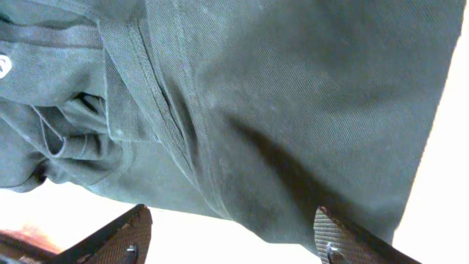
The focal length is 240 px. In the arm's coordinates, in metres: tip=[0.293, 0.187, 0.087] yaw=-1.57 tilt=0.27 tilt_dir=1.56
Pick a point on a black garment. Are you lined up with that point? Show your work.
Black garment: pixel (242, 111)
Going straight down, the gripper lands at: (261, 142)
Gap right in the image ≈ -0.013 m
Gap up in the image ≈ 0.021 m
Image right, in the arm's axes = (cos(yaw), sin(yaw)) = (cos(-1.57), sin(-1.57)) = (0.001, -1.000)
Image up, in the arm's axes = (-sin(yaw), cos(yaw)) = (1.000, 0.001)
Move = gap right × image right + gap up × image up = -0.013 × (0.001, -1.000) + 0.021 × (1.000, 0.001) = (0.021, 0.013) m
New position = tip + move = (0.293, 0.187) + (0.021, 0.013) = (0.314, 0.200) m
Distance to move = √(0.021² + 0.013²) = 0.025 m
Lined up (within 0.02 m)? 0.025 ≥ 0.02, so no
